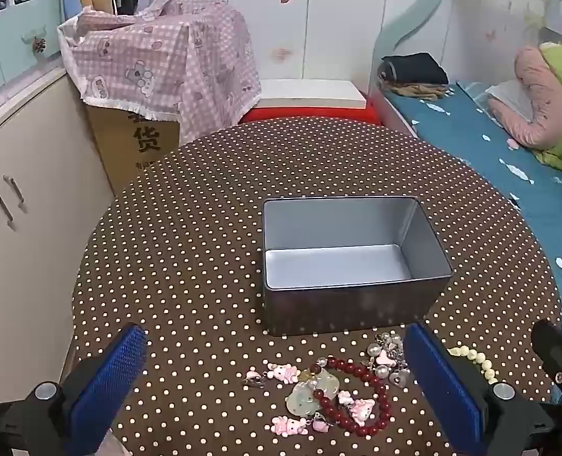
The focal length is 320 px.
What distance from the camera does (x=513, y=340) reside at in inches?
9.32

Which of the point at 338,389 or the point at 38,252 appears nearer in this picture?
the point at 338,389

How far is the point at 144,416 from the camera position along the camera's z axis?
0.649 ft

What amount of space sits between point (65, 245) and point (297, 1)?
1496mm

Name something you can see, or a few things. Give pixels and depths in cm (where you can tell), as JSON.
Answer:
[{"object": "empty grey metal tin", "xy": [349, 251], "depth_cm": 31.7}, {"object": "pale yellow-green bead bracelet", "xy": [477, 360]}, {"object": "dark red bead bracelet", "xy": [367, 392]}, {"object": "pale green pendant", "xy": [302, 397], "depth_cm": 20.9}, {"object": "pink checked cloth", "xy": [163, 55], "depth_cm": 80.1}, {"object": "red stool", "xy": [308, 114]}]

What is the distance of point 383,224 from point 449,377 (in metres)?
0.240

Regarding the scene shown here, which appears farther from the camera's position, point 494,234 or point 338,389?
point 494,234

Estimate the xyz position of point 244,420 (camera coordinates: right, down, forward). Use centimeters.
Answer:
(-2.7, 14.1, 20.2)

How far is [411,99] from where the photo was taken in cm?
135.8

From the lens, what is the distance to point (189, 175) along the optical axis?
41.7cm

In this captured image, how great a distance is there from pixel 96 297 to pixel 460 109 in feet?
5.433

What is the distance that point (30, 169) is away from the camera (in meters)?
0.680

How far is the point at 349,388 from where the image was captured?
22.0 centimetres

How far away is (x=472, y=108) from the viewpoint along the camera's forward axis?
4.478 ft

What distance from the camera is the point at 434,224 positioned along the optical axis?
0.351 meters

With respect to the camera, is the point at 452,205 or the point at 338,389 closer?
the point at 338,389

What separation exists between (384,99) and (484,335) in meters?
1.462

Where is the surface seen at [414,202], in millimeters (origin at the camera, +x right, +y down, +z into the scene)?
(124, -24, 277)
